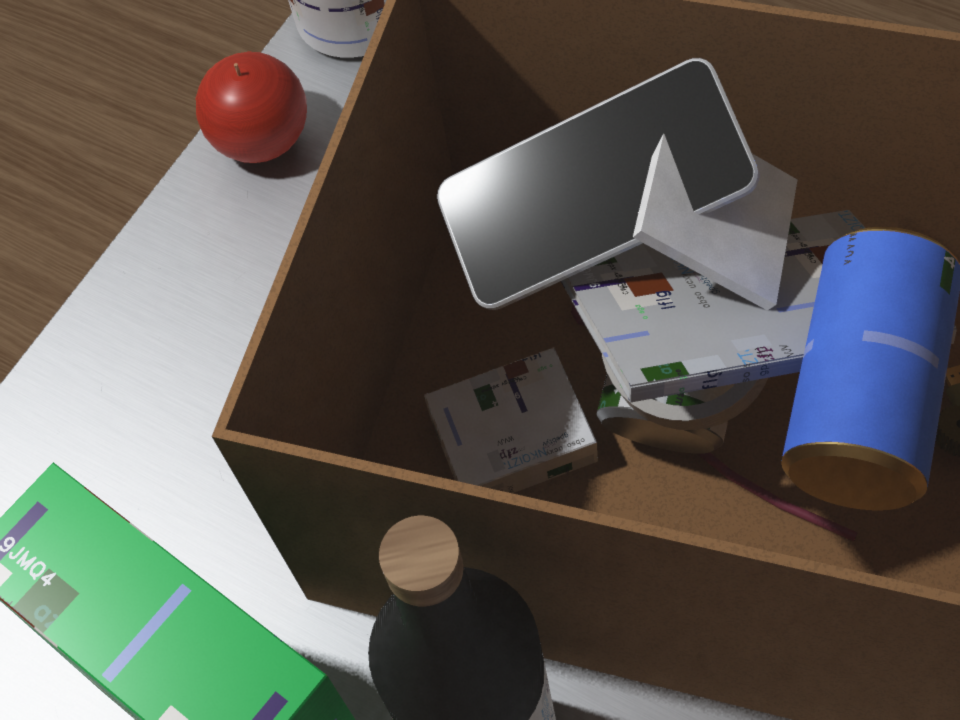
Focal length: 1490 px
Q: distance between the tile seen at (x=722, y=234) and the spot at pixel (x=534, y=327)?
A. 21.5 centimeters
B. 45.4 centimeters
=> A
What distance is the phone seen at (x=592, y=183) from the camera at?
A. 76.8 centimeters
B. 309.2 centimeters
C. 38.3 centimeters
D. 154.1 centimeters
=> A
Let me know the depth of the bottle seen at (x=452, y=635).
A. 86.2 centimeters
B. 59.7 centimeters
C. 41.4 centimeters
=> B
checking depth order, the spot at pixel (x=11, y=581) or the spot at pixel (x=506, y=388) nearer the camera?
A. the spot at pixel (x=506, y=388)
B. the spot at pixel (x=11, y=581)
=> B
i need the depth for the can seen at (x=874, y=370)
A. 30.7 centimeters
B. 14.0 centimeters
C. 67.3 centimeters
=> C
